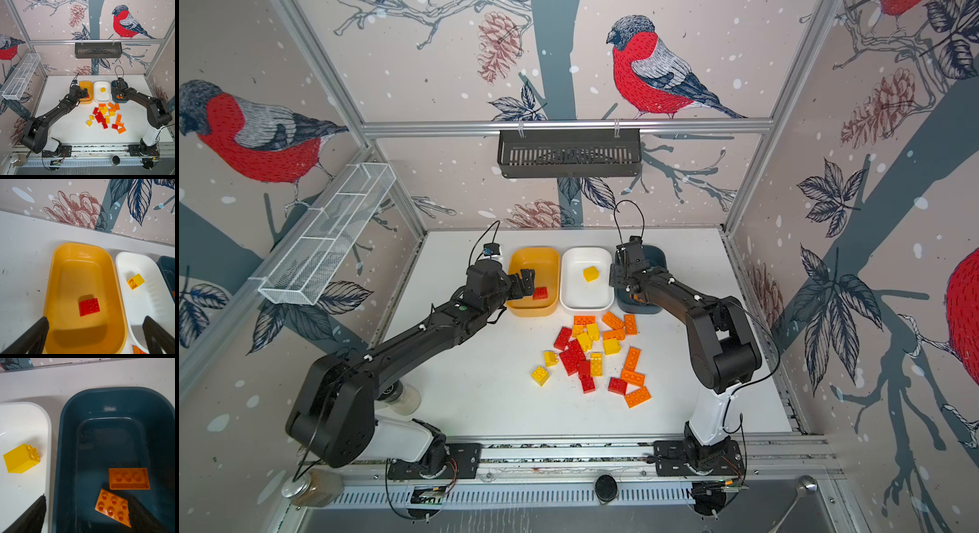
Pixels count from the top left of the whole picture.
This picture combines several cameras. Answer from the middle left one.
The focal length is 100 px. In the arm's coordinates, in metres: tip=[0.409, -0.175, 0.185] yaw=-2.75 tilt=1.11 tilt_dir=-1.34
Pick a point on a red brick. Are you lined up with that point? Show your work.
Red brick: pixel (89, 307)
Going straight down, the gripper lands at: (72, 330)
Gap right in the image ≈ 0.032 m
Gap up in the image ≈ 0.045 m
Image right, in the arm's axes = (cos(yaw), sin(yaw)) = (cos(-2.75), sin(-2.75)) = (-0.924, -0.382)
Image up, in the arm's axes = (-sin(yaw), cos(yaw)) = (0.382, -0.924)
Move = gap right * image right + gap up * image up = 0.032 * (-0.924, -0.382) + 0.045 * (0.382, -0.924) = (-0.012, -0.054) m
Goal = tip + move = (0.409, -0.175) + (-0.012, -0.054) = (0.397, -0.229) m
Length of the move = sqrt((-0.012)^2 + (-0.054)^2) = 0.055 m
Lined up (within 0.02 m)? 0.055 >= 0.02, so no
